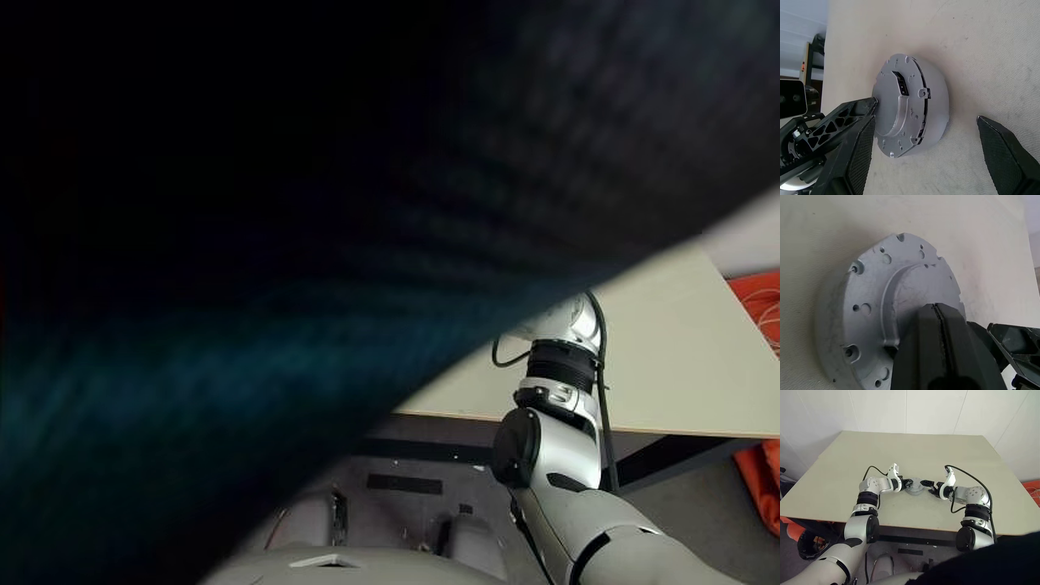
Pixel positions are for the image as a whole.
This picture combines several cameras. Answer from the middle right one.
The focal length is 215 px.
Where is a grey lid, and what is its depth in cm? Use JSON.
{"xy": [875, 323], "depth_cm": 9.2}
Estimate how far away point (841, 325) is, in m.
0.082
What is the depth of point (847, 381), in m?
0.086
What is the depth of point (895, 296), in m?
0.097
